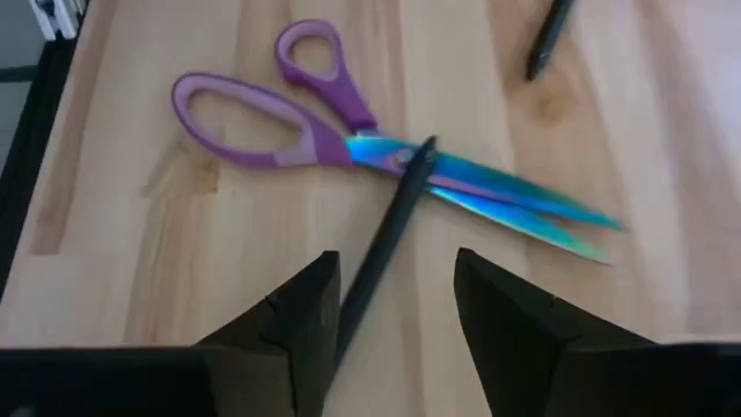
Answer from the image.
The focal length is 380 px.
**quick one: in the image, would the purple-handled scissors seen at column 346, row 146 go down or up to get to the thin black pen seen at column 388, row 250?**
Down

**Going sideways, which direction moves the gripper away from the purple-handled scissors seen at column 346, row 146: right or left?**
Right

**Would advancing the gripper 9 centimeters along its pointing direction carry the fingertips beyond the point level with the purple-handled scissors seen at column 346, row 146?**
Yes

